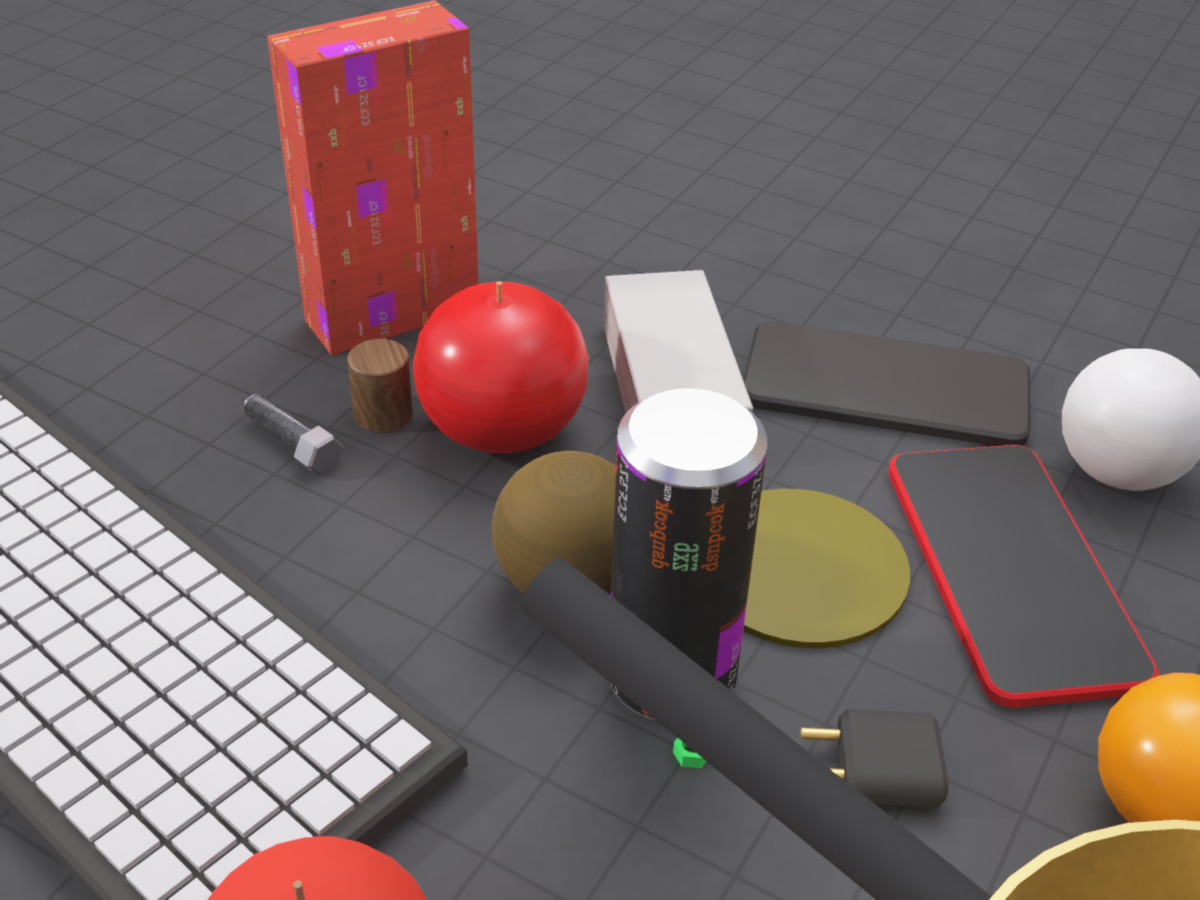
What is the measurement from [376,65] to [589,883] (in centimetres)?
38.1

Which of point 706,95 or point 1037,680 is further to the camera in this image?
point 706,95

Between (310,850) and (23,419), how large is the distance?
331 millimetres

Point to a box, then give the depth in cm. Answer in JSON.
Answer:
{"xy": [378, 168], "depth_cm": 70.1}

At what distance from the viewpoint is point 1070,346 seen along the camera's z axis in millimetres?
776

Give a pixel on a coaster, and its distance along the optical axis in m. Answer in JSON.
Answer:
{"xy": [822, 571], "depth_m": 0.635}

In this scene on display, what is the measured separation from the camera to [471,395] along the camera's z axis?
0.648m

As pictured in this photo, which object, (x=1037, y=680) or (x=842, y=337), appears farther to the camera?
(x=842, y=337)

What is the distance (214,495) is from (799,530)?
0.272 m

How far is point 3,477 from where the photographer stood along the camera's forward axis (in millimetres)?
650

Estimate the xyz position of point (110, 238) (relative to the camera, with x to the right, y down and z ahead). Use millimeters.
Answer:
(-285, -123, 834)

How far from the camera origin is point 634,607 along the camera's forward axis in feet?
1.758

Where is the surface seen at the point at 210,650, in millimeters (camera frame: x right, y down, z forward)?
(-156, 80, 574)

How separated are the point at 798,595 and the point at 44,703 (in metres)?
0.311

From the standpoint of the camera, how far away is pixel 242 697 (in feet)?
1.829

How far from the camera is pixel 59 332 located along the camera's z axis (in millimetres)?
763

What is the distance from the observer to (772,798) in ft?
1.403

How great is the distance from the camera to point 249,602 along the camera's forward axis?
1.952 ft

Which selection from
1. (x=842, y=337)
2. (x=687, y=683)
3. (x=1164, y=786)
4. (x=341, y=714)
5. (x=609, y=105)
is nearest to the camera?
(x=687, y=683)
